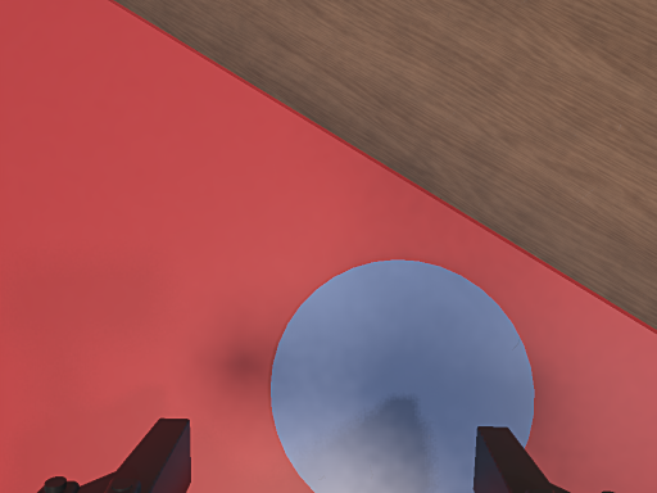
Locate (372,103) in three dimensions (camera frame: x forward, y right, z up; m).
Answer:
(0.993, 0.076, 0.247)

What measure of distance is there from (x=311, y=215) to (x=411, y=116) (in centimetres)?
77.8

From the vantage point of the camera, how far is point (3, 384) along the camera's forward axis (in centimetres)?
25.0

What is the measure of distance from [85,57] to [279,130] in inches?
4.06

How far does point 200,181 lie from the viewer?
0.26m

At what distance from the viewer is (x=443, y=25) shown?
3.284 ft

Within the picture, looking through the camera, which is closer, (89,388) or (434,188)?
(89,388)

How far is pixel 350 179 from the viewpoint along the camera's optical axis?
0.806 ft

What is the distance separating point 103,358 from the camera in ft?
0.81

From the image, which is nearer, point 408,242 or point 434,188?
point 408,242

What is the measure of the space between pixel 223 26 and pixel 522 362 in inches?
38.83

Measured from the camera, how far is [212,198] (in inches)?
9.94

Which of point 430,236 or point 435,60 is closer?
point 430,236

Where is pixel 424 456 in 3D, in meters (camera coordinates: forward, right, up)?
(0.219, 0.036, -0.080)

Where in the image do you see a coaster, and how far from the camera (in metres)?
(397,380), 0.225 metres

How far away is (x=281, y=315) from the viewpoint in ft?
0.79

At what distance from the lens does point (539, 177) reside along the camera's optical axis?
93.3 cm

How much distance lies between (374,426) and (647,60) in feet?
3.13
